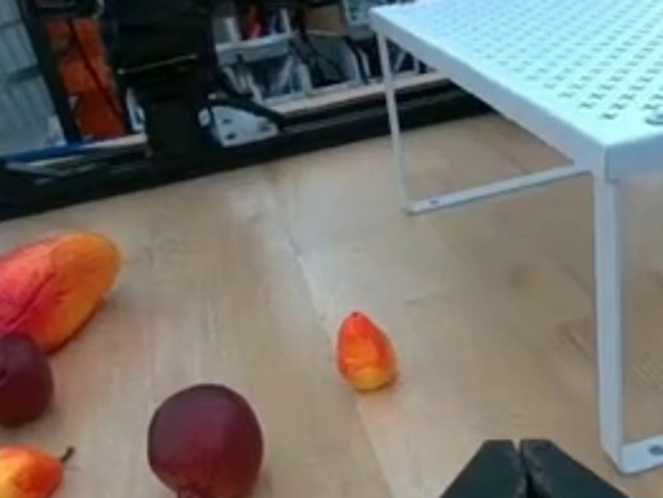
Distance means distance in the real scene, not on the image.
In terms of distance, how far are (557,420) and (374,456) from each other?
0.254 feet

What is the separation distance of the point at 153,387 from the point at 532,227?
0.769 feet

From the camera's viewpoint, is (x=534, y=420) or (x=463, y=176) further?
(x=463, y=176)

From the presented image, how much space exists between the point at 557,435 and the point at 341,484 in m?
0.09

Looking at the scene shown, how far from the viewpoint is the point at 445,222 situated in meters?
0.51

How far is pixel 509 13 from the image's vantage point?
44.5 cm

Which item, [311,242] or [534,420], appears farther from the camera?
[311,242]

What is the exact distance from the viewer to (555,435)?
0.32 meters

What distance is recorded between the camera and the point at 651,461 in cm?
29.6

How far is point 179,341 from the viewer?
1.455ft

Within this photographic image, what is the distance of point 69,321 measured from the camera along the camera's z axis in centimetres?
46.8

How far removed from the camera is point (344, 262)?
0.49 metres

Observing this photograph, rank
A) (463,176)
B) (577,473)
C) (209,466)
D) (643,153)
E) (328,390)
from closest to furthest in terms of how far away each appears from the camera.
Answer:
(577,473), (643,153), (209,466), (328,390), (463,176)

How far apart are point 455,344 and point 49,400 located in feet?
0.65

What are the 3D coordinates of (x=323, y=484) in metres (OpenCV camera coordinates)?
(-0.003, 0.094, 0.323)

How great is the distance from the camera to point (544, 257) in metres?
0.45

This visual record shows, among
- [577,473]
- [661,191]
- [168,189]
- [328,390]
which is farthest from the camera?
[168,189]

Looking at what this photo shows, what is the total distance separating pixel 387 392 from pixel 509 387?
0.06m

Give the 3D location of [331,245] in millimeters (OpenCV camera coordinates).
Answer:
(1, -2, 513)

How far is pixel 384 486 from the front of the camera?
31.5 centimetres

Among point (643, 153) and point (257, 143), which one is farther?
point (257, 143)

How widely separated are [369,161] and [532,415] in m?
0.33

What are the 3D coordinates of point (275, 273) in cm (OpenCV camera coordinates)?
(-3.1, 1.5, 49.2)
